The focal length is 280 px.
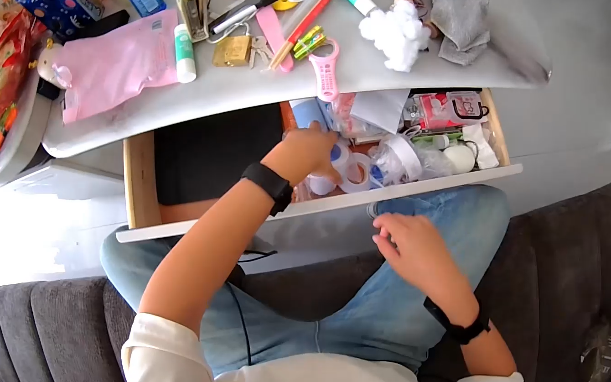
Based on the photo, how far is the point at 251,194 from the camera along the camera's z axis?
0.887ft

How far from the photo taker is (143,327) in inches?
7.25

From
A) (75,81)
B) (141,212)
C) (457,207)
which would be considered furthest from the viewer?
(457,207)

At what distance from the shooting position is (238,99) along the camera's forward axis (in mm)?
354

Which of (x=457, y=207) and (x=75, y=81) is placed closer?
(x=75, y=81)

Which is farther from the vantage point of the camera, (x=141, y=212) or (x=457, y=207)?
(x=457, y=207)

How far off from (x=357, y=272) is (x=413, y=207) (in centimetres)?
19.4

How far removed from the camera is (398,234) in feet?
1.07

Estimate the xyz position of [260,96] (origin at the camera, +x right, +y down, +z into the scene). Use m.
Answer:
(-0.059, -0.125, 0.353)

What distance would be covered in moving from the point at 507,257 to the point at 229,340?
55.2 cm

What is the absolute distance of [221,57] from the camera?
0.34 m

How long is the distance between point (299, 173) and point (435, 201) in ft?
1.18

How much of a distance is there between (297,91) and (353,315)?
0.36 m

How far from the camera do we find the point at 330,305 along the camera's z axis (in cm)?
54.0

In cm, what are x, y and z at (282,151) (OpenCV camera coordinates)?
(-2.5, -4.3, 30.7)

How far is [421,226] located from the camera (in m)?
0.32

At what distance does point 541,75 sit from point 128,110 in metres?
0.72

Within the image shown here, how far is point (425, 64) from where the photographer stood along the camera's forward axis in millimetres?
351

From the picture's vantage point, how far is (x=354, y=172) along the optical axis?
440mm

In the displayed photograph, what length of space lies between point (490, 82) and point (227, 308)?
0.57 m

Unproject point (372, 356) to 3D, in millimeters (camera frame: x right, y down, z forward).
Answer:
(101, 253, 369)

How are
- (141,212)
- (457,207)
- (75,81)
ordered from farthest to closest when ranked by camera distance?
(457,207) → (141,212) → (75,81)
